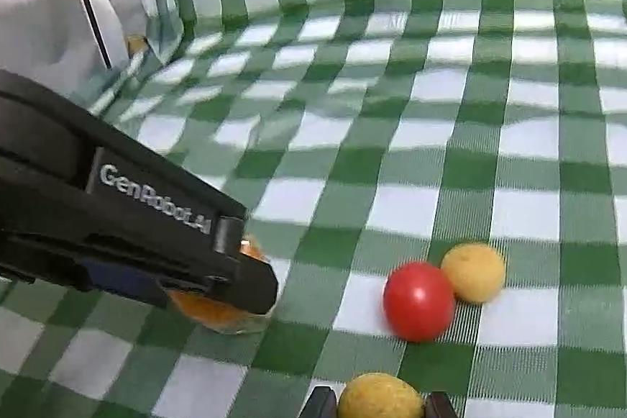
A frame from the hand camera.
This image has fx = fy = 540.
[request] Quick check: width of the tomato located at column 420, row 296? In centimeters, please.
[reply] Approx. 2.8 centimeters
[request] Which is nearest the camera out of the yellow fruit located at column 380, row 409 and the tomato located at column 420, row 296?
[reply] The yellow fruit
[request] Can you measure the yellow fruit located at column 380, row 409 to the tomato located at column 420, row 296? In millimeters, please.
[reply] Approx. 80 millimeters
